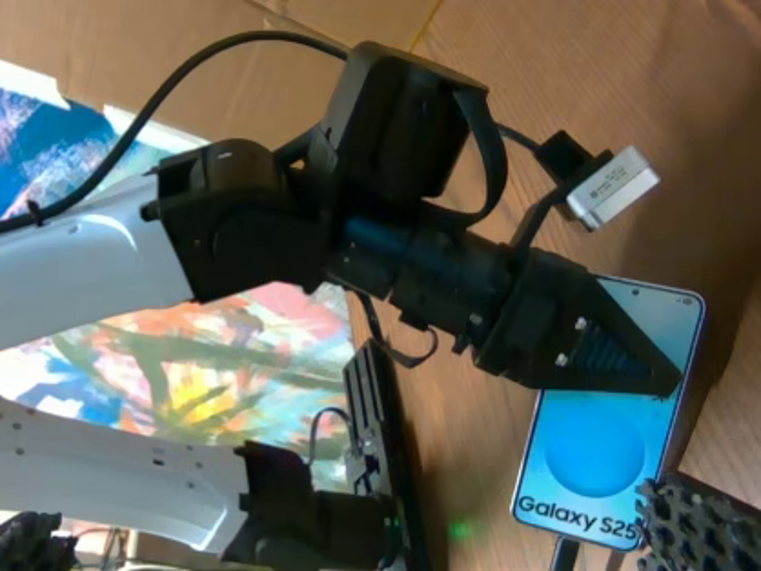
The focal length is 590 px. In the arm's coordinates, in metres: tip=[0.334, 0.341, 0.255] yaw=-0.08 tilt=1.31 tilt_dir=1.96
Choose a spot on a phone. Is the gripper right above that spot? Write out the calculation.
Phone: at (599, 433)
Going straight down, the gripper lands: right of the image
Error right in the image ≈ -0.093 m
Error up in the image ≈ 0.109 m
Image right, in the arm's axes = (cos(yaw), sin(yaw)) = (cos(-0.08), sin(-0.08)) = (0.997, -0.080)
Image up, in the arm's axes = (-sin(yaw), cos(yaw)) = (0.080, 0.997)
Move = error right × image right + error up × image up = -0.093 × (0.997, -0.080) + 0.109 × (0.080, 0.997) = (-0.084, 0.116) m
Goal = tip + move = (0.334, 0.341) + (-0.084, 0.116) = (0.250, 0.457) m
Distance to move = √((-0.084)² + 0.116²) = 0.143 m
Lined up (within 0.02 m)? 0.143 ≥ 0.02, so no
